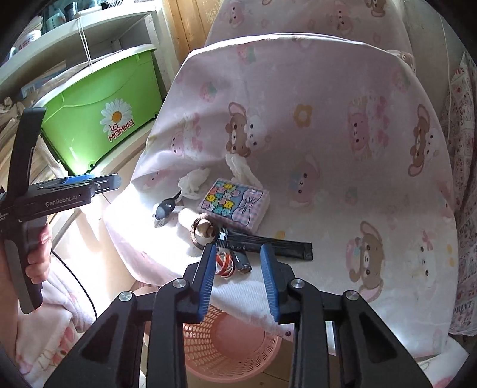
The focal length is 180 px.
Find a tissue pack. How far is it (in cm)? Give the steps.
Location: (237, 205)
Edges: (227, 225), (240, 183)
Span in the image = sqrt((240 - 227)^2 + (225 - 183)^2) = 44 px
True span: about 5.3 cm
Depth = focal length * true span / span in the image = 180 * 5.3 / 44 = 21.7 cm
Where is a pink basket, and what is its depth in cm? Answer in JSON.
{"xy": [224, 349], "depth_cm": 42.8}
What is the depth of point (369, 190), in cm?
21.5
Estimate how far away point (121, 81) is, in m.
0.37
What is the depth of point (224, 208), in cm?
20.7
